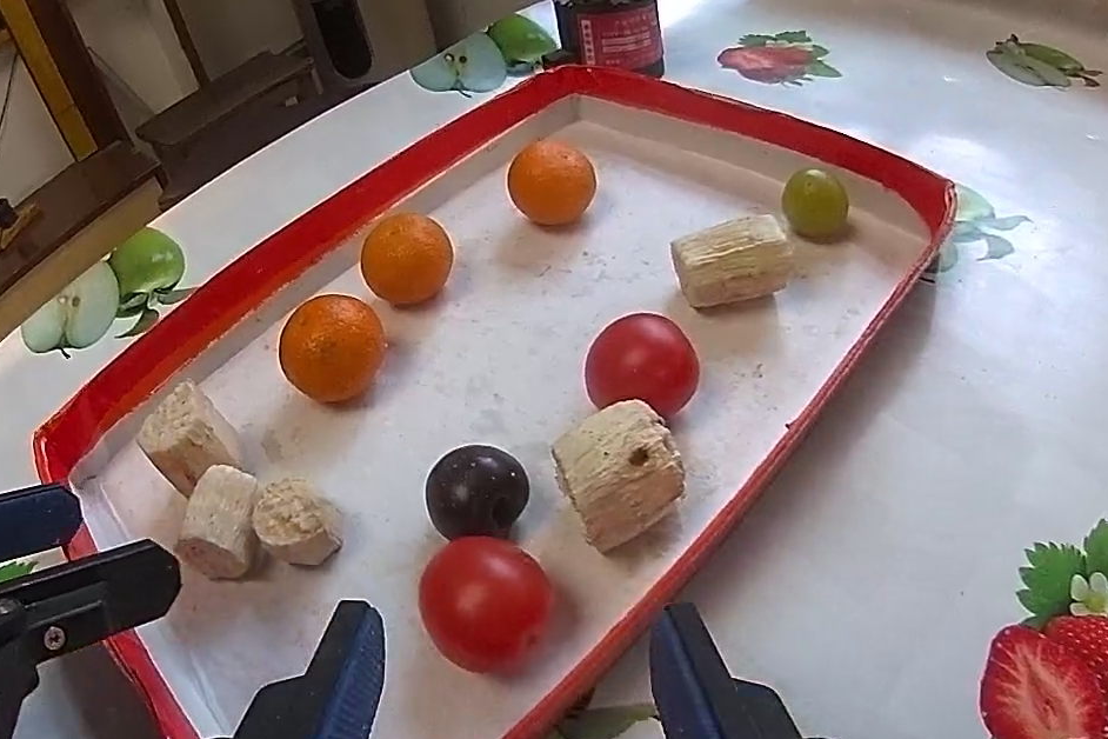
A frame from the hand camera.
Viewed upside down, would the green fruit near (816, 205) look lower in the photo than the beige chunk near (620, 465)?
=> yes
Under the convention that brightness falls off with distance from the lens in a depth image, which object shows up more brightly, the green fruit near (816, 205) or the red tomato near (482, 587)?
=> the red tomato
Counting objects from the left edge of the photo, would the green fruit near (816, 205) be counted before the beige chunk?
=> no
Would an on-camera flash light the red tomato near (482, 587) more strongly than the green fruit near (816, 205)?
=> yes
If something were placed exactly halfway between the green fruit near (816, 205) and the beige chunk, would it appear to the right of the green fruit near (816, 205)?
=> no
